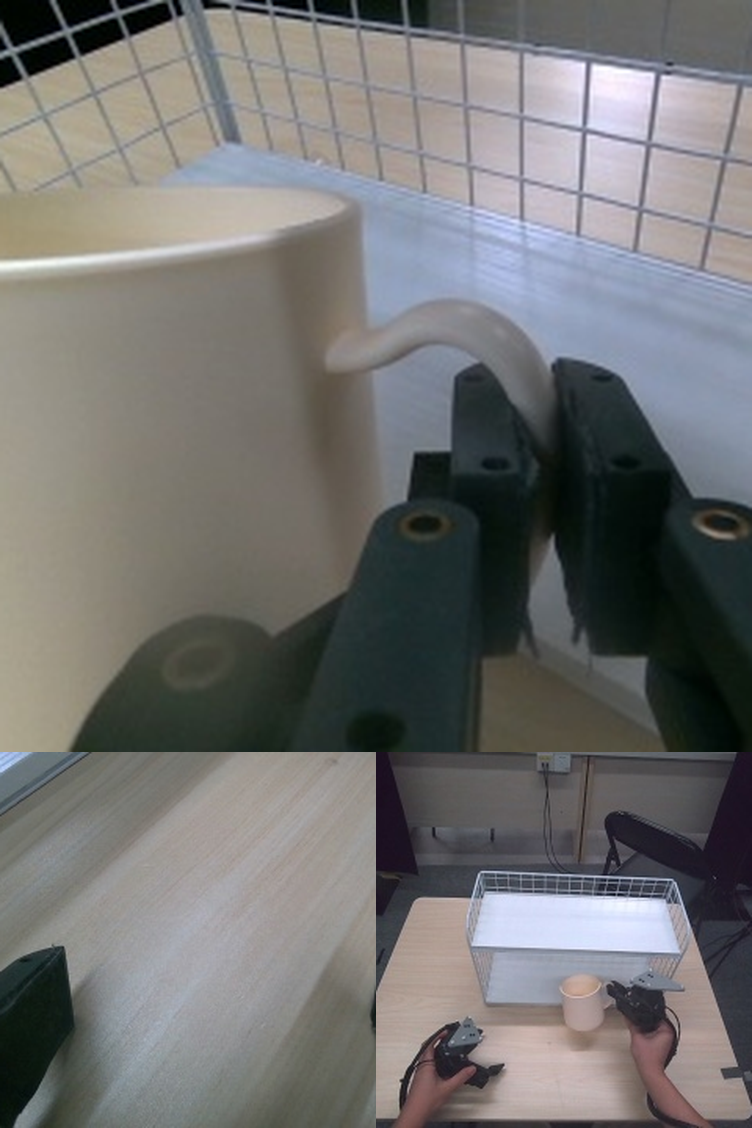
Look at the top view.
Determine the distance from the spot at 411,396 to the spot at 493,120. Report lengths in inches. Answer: ~9.3in.
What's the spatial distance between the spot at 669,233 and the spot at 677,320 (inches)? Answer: ~2.9in.
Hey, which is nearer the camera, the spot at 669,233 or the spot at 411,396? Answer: The spot at 411,396.
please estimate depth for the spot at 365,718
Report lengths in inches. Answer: ~1.9in.
